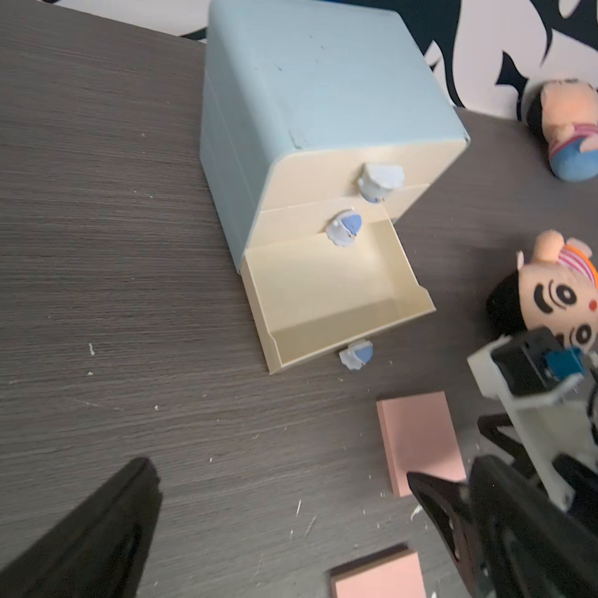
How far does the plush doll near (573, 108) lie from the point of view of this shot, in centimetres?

56 cm

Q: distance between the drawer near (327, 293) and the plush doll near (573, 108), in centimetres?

56 cm

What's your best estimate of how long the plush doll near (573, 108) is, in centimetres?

16 cm

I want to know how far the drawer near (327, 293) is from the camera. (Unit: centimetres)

34 cm

